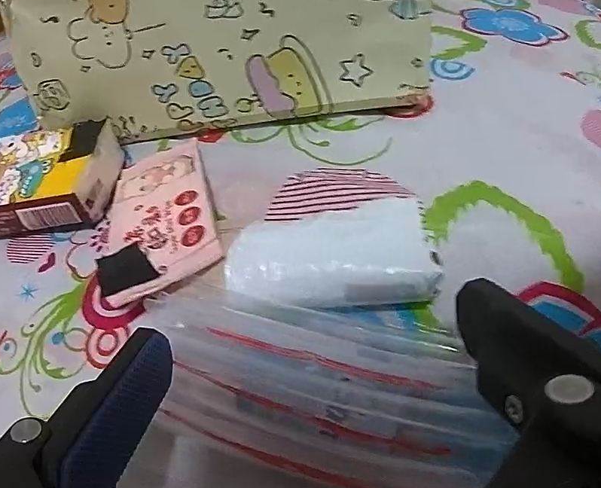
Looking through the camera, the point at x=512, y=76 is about 0.230 m away.
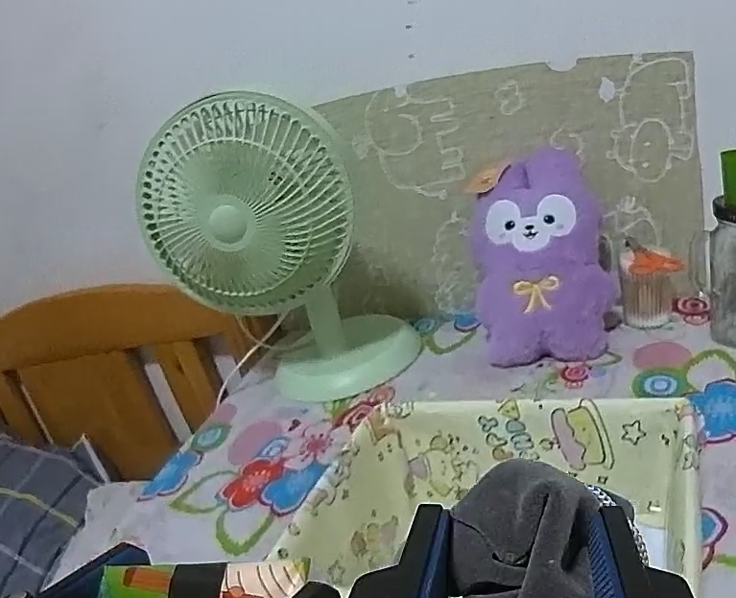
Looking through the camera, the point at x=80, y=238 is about 0.908 m away.
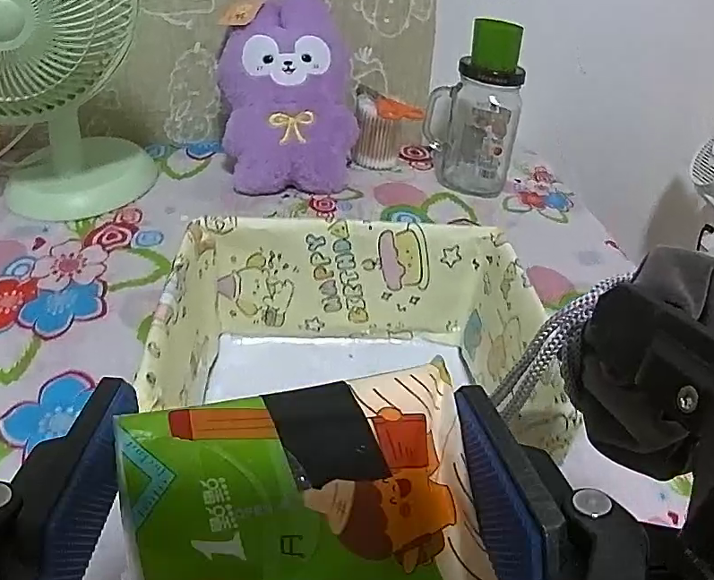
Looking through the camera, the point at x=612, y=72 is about 0.680 m away.
